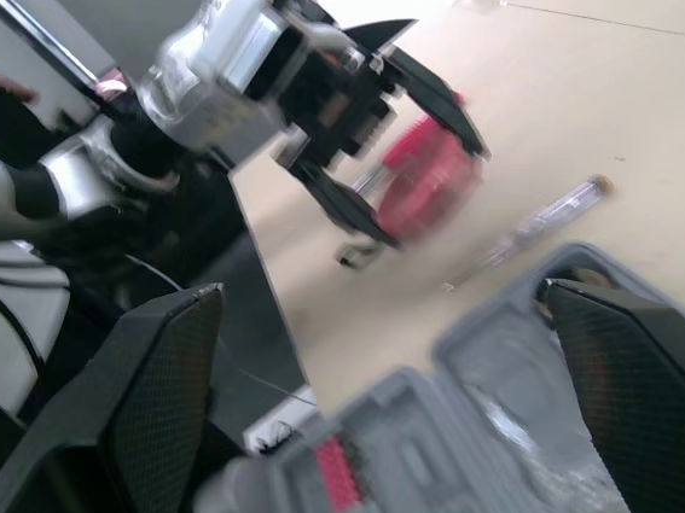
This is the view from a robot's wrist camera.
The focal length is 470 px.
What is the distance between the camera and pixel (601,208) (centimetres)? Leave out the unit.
31.8
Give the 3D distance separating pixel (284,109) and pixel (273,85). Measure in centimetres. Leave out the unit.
2.3
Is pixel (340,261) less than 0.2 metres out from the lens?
no
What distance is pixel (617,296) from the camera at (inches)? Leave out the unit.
3.2
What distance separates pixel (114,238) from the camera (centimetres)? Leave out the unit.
37.2
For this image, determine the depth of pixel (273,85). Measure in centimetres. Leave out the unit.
25.1
